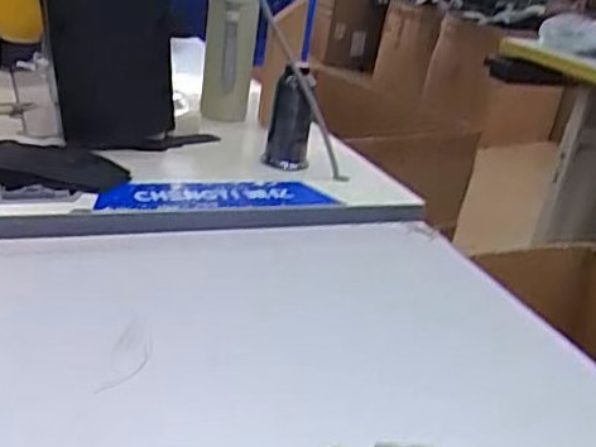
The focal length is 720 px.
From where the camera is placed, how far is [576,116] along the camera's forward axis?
241.2 cm

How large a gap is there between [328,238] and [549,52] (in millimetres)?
1874

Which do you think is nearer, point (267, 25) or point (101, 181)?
point (101, 181)

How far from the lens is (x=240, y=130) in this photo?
1052 mm

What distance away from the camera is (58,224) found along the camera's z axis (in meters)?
0.675

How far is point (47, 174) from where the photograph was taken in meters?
0.748

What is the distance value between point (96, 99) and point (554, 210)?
1.938 m

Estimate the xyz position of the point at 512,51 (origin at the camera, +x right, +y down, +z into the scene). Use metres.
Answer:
(0.692, -0.558, 2.375)

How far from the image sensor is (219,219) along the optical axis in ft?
2.411

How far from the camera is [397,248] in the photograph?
2.578 feet

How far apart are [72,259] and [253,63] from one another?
652 mm

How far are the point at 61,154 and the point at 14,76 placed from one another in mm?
394

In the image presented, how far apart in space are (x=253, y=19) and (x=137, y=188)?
18.09 inches

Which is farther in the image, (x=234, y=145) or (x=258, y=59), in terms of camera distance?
(x=258, y=59)

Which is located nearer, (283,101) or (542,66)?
(283,101)

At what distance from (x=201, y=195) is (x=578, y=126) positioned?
75.53 inches

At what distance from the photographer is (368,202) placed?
0.835 m

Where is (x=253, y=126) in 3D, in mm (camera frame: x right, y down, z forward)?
(-65, -140, 1048)

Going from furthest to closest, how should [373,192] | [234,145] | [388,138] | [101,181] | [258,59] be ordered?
[388,138] → [258,59] → [234,145] → [373,192] → [101,181]

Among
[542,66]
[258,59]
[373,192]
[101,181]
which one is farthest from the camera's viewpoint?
[542,66]

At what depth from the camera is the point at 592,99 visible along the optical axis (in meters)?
2.348

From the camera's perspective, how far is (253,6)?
1.068 meters

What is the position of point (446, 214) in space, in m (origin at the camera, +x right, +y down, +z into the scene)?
(0.375, -0.024, 1.847)
